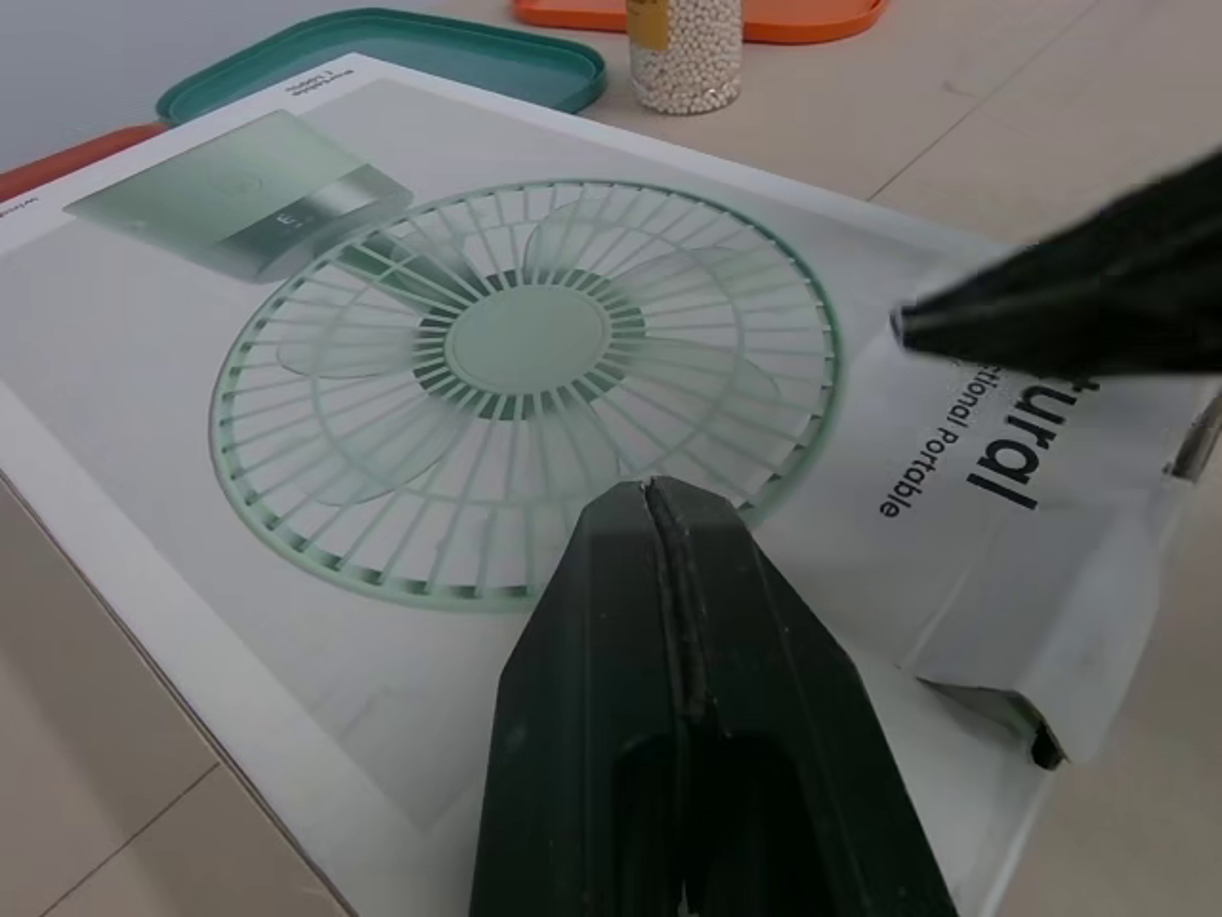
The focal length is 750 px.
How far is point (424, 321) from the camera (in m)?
0.146
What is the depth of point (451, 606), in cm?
10.4
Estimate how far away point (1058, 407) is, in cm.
11.9
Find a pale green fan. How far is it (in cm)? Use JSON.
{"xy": [520, 348], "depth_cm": 13.9}
